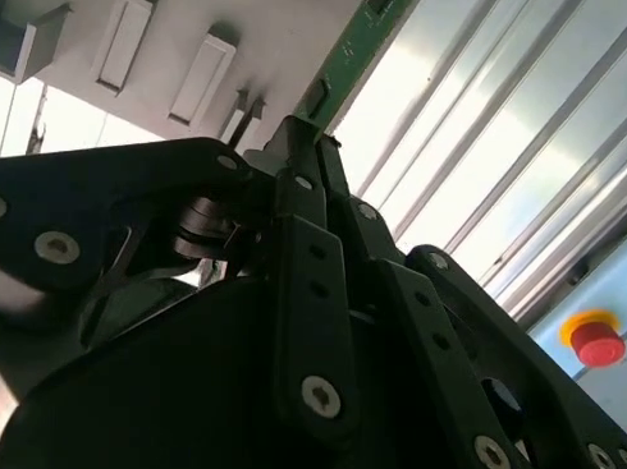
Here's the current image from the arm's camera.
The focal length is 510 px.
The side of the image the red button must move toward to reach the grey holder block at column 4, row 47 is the left.
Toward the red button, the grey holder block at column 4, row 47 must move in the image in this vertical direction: down.
